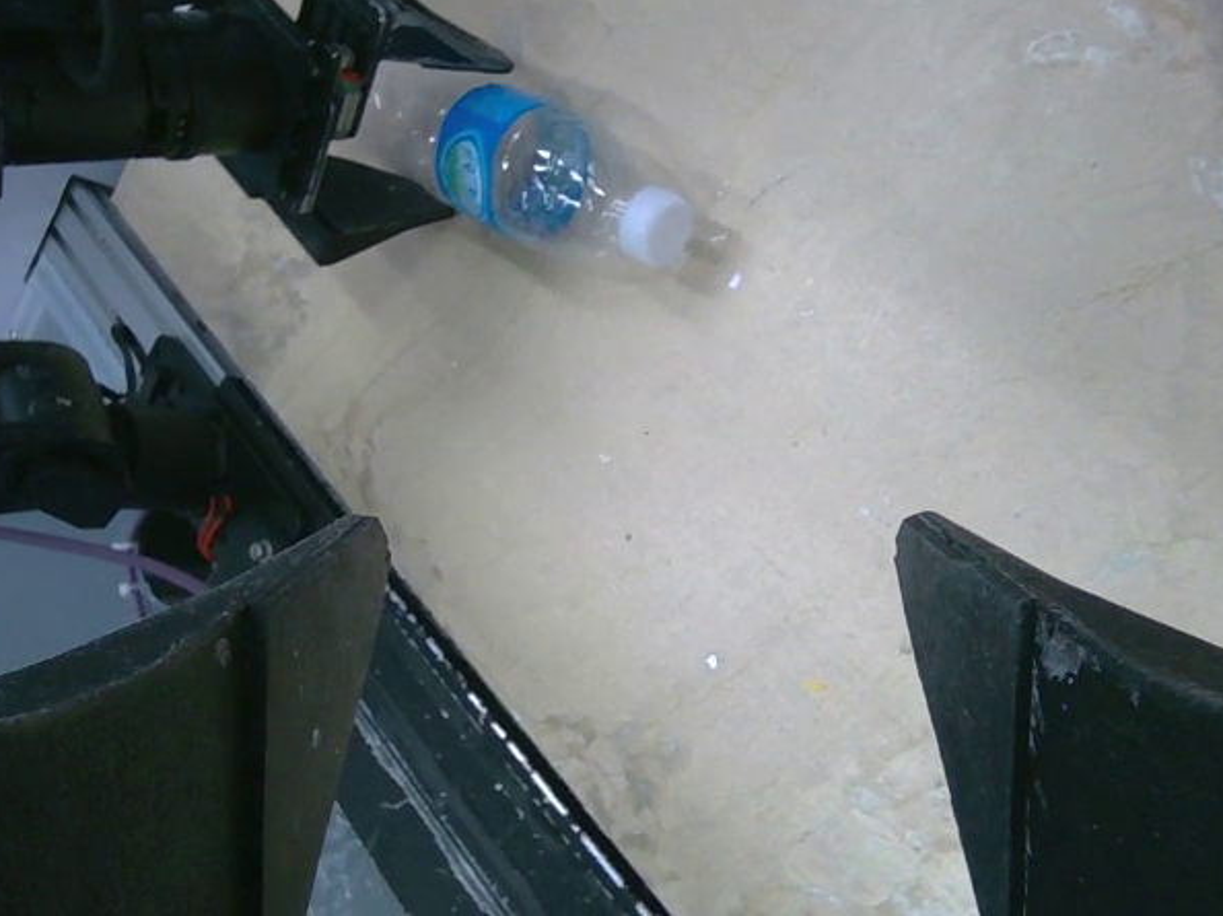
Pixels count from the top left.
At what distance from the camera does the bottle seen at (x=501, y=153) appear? Around 396 millimetres.
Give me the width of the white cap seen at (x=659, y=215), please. Around 33 millimetres.
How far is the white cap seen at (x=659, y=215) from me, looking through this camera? Around 391 millimetres.
